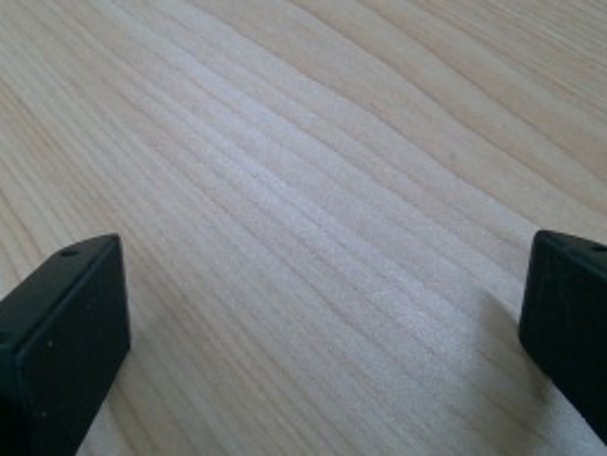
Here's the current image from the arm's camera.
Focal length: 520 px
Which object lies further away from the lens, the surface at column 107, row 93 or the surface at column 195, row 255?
the surface at column 107, row 93

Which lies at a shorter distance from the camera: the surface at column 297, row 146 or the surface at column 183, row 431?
the surface at column 183, row 431

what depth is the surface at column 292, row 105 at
0.132 m

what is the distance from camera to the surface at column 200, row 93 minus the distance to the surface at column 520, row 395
0.033 m

